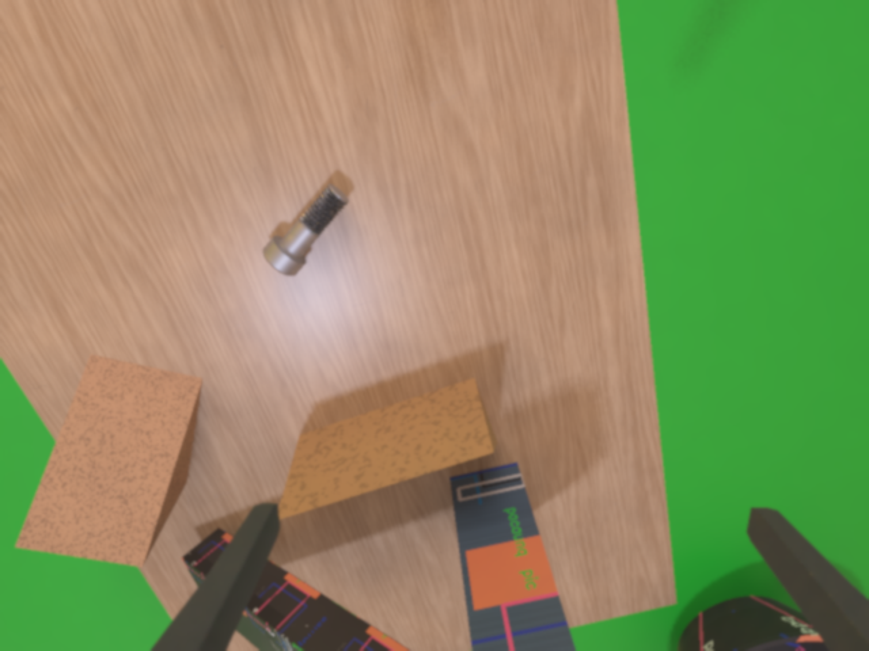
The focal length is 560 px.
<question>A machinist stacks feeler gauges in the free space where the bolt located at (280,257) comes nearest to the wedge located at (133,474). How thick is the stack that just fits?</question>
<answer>roughly 79mm</answer>
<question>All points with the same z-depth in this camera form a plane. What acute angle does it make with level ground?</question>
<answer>roughly 24 degrees</answer>
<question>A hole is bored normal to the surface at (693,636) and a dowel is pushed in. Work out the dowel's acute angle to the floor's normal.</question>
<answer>roughly 61 degrees</answer>
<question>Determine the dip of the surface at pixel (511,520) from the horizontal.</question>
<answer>roughly 90 degrees</answer>
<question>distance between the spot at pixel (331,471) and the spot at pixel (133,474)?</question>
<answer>roughly 96mm</answer>
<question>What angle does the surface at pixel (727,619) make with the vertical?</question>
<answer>roughly 28 degrees</answer>
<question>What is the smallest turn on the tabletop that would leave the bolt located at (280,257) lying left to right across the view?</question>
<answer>roughly 47 degrees</answer>
